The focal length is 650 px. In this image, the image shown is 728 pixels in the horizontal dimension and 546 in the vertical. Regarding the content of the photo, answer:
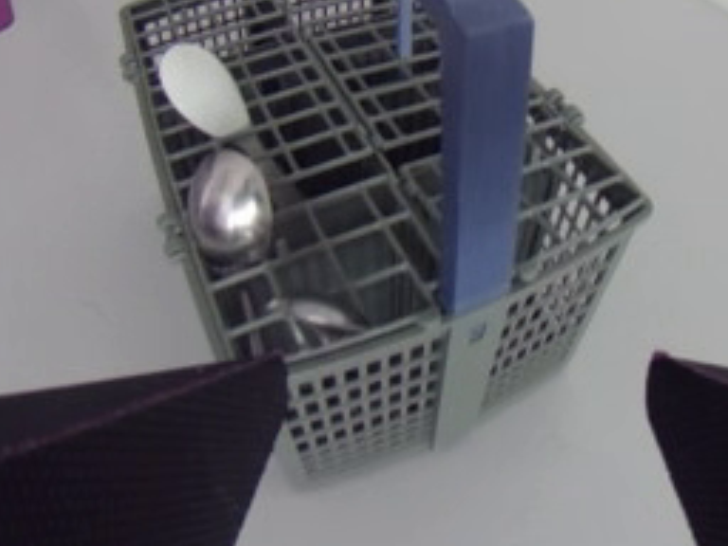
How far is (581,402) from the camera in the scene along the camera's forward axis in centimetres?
28.8

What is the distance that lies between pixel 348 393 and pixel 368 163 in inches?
3.00

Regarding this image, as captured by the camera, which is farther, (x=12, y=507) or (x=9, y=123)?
(x=9, y=123)

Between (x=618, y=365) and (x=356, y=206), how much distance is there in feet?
0.556

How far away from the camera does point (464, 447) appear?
0.279 meters

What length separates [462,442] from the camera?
281 millimetres

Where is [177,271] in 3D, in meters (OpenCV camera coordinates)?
(-0.101, 0.001, 0.340)

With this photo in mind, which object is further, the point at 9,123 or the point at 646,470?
the point at 9,123

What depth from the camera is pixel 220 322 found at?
0.586 feet

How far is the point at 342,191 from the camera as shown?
20.4 cm

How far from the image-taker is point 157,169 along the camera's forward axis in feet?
0.710

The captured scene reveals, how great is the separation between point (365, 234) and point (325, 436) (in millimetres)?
76

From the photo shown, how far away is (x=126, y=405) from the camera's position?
69 mm

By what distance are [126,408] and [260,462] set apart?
4.0 cm

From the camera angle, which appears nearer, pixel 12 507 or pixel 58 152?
pixel 12 507

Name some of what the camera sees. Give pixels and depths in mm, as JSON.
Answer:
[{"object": "basket", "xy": [362, 265], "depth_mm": 198}]

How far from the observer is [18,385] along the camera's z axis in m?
0.300

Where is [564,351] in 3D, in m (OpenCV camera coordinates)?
(0.087, 0.036, 0.274)
